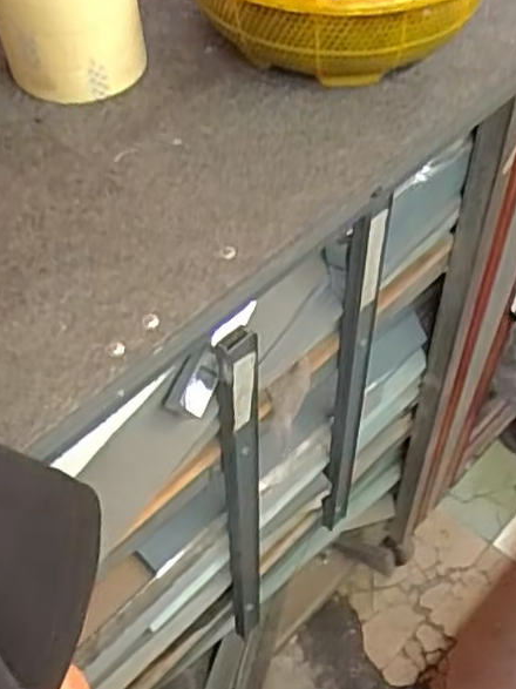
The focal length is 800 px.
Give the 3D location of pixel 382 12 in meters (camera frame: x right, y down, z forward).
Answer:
(0.075, -0.192, 0.486)

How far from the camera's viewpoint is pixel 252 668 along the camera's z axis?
112.3cm

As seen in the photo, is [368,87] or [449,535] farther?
[449,535]

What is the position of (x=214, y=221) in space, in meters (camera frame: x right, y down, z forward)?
(-0.024, -0.071, 0.484)

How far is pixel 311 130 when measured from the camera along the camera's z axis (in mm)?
530

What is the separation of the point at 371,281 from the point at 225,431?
0.578 ft

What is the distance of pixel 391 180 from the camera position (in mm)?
505

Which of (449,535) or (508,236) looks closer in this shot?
(508,236)

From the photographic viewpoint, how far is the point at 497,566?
1374 millimetres

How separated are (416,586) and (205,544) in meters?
0.713

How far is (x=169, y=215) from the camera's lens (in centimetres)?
49.0

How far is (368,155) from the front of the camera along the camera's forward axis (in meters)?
0.514

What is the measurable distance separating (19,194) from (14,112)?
0.082 meters

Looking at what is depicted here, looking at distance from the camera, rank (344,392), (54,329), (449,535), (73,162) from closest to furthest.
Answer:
(54,329) < (73,162) < (344,392) < (449,535)

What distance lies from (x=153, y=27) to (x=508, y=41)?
257 mm

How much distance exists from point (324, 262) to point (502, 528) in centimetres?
94.0

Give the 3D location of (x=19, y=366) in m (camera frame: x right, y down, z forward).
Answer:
(-0.122, 0.013, 0.424)

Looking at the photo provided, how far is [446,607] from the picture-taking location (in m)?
1.329

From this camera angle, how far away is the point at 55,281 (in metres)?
0.462

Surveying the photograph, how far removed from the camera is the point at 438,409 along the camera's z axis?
3.323 ft

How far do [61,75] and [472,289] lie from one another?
48.5 cm

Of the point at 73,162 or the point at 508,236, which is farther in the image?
the point at 508,236

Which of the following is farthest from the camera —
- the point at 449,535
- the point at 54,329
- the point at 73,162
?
the point at 449,535
